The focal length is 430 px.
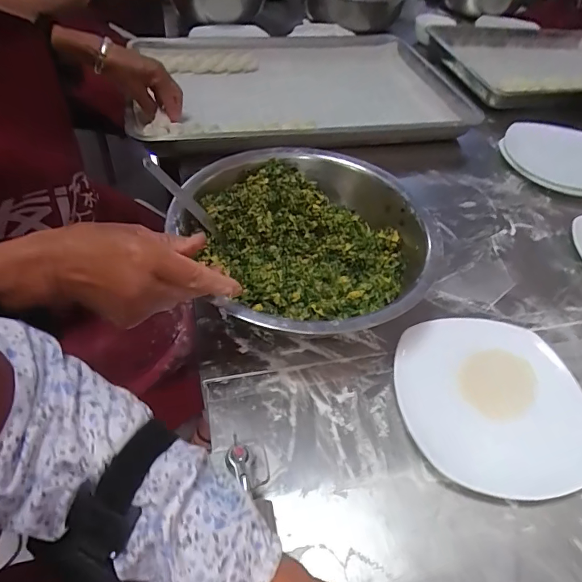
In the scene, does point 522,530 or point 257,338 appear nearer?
point 522,530

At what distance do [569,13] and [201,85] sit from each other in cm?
98.9

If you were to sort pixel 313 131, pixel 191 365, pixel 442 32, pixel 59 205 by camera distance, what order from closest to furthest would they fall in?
pixel 59 205
pixel 191 365
pixel 313 131
pixel 442 32

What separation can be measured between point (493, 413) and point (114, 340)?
43.3cm

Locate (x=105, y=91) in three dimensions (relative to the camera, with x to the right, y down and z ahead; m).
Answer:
(-0.328, -0.354, 0.759)

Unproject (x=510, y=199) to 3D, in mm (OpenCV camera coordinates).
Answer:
(329, -137, 643)

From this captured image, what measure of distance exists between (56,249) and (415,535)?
13.89 inches

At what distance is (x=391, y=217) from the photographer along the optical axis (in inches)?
20.53

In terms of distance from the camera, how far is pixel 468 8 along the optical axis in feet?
3.56

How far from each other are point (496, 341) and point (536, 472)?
12.4 centimetres

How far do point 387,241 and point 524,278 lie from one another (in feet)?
0.62

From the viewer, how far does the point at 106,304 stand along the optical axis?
335 millimetres

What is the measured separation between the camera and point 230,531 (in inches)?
8.85

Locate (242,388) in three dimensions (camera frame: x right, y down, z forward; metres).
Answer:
(-0.047, 0.094, 0.414)

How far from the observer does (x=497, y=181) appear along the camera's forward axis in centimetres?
66.9

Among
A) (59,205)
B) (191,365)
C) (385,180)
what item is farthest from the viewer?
(191,365)

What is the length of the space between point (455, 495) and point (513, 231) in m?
0.39

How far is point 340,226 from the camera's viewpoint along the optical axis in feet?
1.71

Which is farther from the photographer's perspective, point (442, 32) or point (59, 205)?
point (442, 32)

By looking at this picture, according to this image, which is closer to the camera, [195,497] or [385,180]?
[195,497]

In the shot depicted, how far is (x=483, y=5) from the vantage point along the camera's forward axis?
1087 millimetres

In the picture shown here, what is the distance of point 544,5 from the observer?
1.12 metres

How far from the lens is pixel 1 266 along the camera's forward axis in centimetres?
31.4
